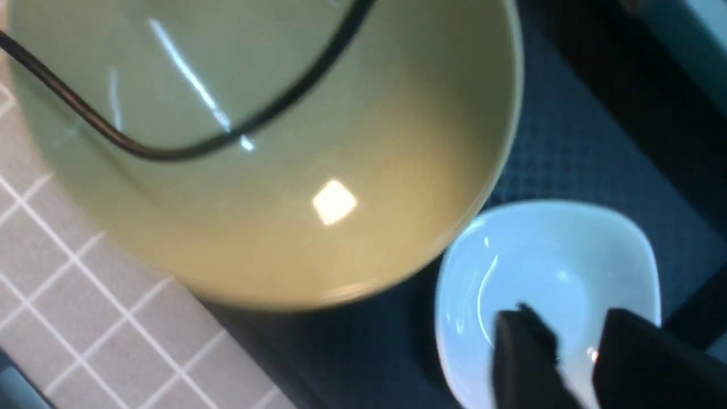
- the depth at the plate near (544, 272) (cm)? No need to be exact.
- approx. 32 cm
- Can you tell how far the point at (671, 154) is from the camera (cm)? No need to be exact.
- approx. 33 cm
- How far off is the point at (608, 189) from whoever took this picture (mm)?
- approx. 330 mm
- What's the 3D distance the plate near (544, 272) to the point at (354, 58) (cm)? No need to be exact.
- approx. 18 cm
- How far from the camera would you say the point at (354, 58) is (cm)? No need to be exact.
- approx. 32 cm
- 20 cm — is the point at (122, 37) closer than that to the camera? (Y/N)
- N
